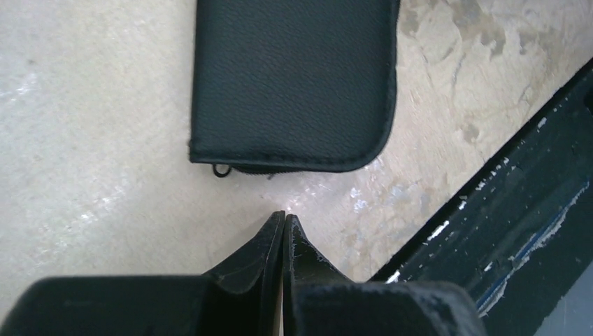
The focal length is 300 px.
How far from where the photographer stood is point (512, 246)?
202mm

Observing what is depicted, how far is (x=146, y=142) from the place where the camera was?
13.6cm

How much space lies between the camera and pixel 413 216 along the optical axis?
0.184m

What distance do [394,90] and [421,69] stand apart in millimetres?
50

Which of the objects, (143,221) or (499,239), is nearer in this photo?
(143,221)

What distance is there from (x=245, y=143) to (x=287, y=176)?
41 mm

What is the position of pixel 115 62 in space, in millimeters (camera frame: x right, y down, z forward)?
(-82, -48, 131)

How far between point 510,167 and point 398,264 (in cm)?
10.5

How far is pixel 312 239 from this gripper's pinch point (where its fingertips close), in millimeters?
24

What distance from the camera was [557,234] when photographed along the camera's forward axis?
21.2cm

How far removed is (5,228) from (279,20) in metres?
0.142

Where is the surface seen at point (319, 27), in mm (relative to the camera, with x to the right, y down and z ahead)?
(8, -64, 134)

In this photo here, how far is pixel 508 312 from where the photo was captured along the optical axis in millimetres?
200

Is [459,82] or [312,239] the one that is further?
[459,82]

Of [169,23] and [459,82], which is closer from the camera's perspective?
[169,23]

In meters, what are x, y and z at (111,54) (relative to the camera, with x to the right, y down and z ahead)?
(-0.084, -0.051, 0.131)

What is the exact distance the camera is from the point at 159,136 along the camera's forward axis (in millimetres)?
138

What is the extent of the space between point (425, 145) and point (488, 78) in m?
0.068

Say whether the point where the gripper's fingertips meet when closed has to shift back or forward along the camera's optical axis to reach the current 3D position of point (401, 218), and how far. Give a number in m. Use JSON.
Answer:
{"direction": "forward", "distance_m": 0.033}

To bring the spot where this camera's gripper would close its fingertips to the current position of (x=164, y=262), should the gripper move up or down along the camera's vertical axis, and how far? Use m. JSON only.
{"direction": "down", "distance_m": 0.019}

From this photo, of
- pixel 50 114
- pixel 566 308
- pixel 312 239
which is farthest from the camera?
pixel 566 308

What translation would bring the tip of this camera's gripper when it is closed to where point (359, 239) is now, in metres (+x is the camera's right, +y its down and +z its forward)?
(0.041, 0.015, 0.024)

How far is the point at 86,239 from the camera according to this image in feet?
0.428

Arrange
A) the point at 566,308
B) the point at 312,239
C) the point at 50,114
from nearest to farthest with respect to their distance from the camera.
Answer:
1. the point at 50,114
2. the point at 312,239
3. the point at 566,308

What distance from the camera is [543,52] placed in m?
0.213

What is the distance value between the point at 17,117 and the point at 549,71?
315mm

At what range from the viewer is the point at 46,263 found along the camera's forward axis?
12.6 cm
